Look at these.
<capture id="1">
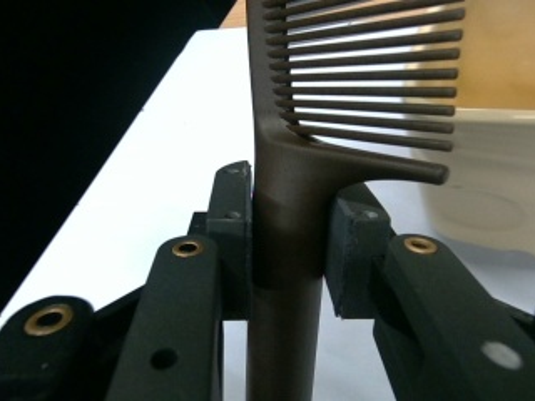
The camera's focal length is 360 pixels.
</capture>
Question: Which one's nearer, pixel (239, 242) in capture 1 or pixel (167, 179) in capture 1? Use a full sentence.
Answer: Comparing pixel (239, 242) in capture 1 and pixel (167, 179) in capture 1, the smaller distance from the camera belongs to pixel (239, 242) in capture 1.

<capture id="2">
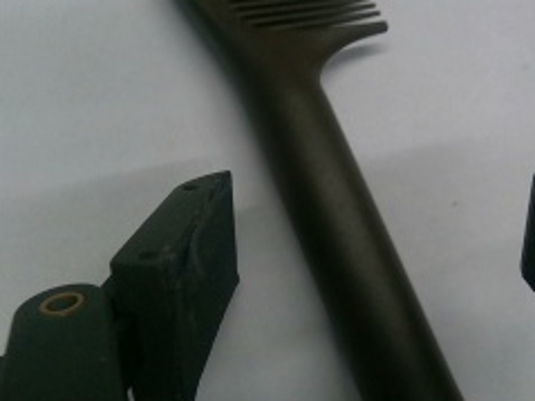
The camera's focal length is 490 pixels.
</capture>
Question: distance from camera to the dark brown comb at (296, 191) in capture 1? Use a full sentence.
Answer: The dark brown comb at (296, 191) in capture 1 is at a depth of 8.9 cm.

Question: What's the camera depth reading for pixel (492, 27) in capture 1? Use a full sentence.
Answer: Looking through the camera, pixel (492, 27) in capture 1 is about 16.5 cm away.

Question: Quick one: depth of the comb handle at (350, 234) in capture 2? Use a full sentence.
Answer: Measured from the camera, the comb handle at (350, 234) in capture 2 is 10.6 cm away.

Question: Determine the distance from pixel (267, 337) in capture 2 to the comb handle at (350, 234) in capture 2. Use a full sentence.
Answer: The Euclidean distance from pixel (267, 337) in capture 2 to the comb handle at (350, 234) in capture 2 measures 2.9 cm.

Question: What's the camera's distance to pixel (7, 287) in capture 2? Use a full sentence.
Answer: Pixel (7, 287) in capture 2 appears at a camera distance of 10.3 cm.

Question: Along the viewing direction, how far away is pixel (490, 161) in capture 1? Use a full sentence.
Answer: From the lens, pixel (490, 161) in capture 1 is about 12.6 cm away.

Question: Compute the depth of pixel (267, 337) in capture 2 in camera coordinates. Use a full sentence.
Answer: In camera coordinates, pixel (267, 337) in capture 2 has a depth of 10.6 cm.

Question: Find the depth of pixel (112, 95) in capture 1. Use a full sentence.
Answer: Relative to the camera, pixel (112, 95) in capture 1 sits at a depth of 100.7 cm.

